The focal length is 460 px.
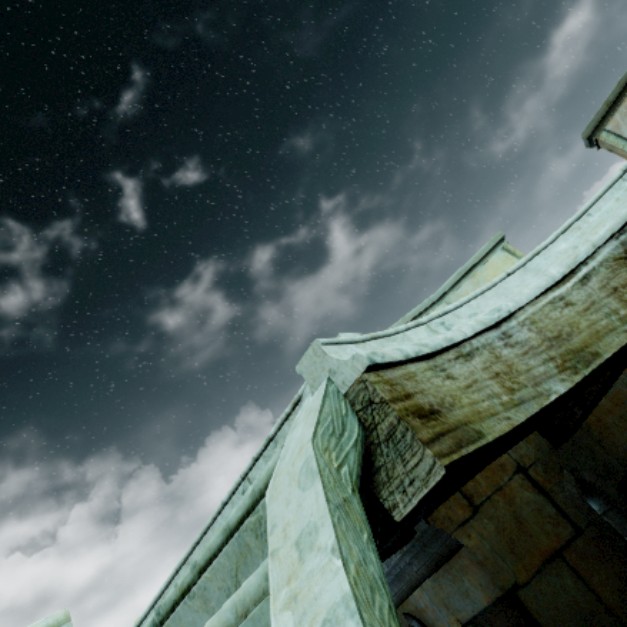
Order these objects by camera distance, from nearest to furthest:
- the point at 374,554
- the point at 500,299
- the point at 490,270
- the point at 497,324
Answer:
the point at 374,554 < the point at 497,324 < the point at 500,299 < the point at 490,270

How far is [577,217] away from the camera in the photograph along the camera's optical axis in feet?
8.68

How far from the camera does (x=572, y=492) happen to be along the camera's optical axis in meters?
4.41

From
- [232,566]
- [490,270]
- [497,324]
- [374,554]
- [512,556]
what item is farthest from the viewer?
[490,270]

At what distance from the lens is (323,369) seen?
6.05ft

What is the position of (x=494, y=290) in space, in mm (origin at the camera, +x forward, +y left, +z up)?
(2549, -985, 135)

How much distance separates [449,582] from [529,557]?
0.76 m

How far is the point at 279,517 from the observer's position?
1.43 metres

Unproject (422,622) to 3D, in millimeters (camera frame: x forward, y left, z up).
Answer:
(4871, -1056, -3023)

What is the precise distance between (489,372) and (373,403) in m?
0.67

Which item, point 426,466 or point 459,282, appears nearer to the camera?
point 426,466

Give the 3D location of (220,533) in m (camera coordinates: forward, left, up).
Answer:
(1.97, 0.39, -0.90)

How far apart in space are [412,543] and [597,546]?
154cm

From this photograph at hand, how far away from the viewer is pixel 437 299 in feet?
18.4

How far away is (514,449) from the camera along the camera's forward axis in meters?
4.70

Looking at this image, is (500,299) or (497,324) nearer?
(497,324)

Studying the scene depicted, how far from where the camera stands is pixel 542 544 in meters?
4.27

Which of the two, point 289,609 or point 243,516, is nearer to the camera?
point 289,609

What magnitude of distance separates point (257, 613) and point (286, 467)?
432mm

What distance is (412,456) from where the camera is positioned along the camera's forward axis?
62.5 inches

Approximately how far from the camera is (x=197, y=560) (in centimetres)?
204

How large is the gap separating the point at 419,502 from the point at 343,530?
44 centimetres

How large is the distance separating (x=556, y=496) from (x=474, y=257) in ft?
8.55
